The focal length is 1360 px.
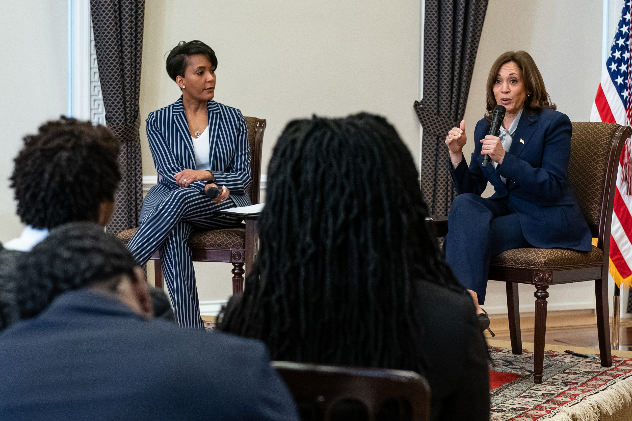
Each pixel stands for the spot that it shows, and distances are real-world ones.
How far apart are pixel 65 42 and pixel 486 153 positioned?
286cm

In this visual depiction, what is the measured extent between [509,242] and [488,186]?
3.78 m

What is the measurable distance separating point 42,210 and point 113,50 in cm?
452

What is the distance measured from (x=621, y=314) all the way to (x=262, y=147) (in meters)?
3.39

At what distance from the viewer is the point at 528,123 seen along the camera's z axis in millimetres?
5730

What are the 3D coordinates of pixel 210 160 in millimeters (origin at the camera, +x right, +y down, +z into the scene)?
(-480, -229, 6179)

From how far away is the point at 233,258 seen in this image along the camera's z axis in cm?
553

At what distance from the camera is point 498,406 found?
181 inches

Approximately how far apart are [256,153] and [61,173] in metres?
4.09

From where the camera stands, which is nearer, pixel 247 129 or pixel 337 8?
pixel 247 129

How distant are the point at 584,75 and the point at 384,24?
186 cm

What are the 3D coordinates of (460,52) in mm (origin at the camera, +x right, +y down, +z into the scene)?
(906, -990, 8549)

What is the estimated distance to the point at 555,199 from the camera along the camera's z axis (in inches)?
219

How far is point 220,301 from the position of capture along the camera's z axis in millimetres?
8007

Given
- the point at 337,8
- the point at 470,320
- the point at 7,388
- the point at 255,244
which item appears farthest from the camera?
the point at 337,8

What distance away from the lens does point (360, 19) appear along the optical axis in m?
8.44

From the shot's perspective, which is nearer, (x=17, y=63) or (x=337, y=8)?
(x=17, y=63)

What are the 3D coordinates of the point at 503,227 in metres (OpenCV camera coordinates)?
(0.76, 0.07, 5.51)

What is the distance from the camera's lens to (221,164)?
614 centimetres

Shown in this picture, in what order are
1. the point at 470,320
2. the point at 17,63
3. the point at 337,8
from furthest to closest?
the point at 337,8, the point at 17,63, the point at 470,320

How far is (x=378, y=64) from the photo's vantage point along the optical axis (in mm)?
8528

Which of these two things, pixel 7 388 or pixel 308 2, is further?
pixel 308 2

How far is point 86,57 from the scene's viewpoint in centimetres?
722
